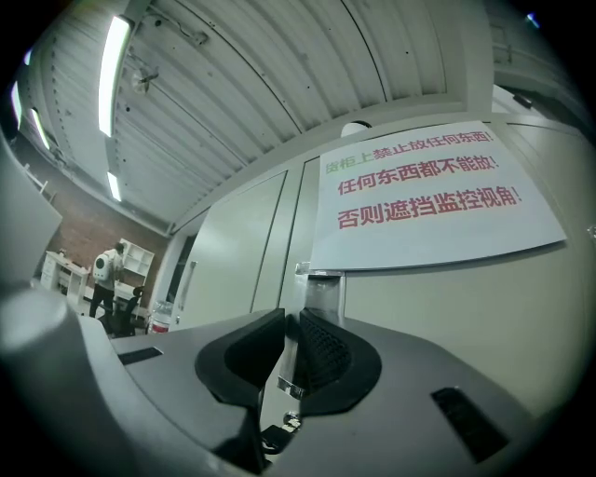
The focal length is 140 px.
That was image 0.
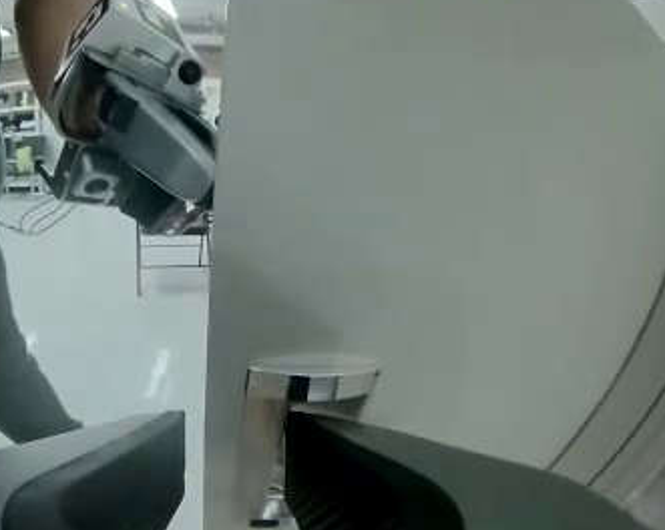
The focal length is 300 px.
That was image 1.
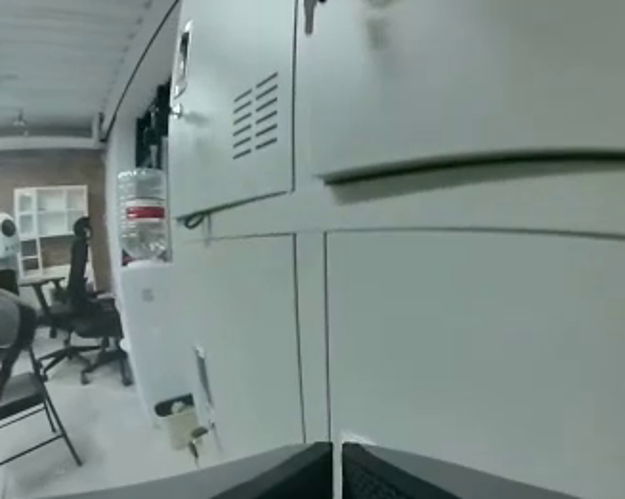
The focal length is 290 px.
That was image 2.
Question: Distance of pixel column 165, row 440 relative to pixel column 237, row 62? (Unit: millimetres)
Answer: 1655

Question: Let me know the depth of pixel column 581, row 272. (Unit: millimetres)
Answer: 83

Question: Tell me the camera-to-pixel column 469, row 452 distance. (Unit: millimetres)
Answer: 111

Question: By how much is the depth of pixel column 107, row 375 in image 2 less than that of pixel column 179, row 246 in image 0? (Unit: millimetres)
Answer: 1072

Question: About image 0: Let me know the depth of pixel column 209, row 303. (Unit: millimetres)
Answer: 160

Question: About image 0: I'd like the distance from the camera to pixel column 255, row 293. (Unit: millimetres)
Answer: 122

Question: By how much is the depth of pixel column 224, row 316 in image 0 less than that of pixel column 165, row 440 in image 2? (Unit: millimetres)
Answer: 1093

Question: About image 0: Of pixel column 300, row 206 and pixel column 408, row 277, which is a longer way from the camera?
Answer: pixel column 300, row 206

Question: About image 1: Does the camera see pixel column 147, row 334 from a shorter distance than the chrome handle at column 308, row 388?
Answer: nope

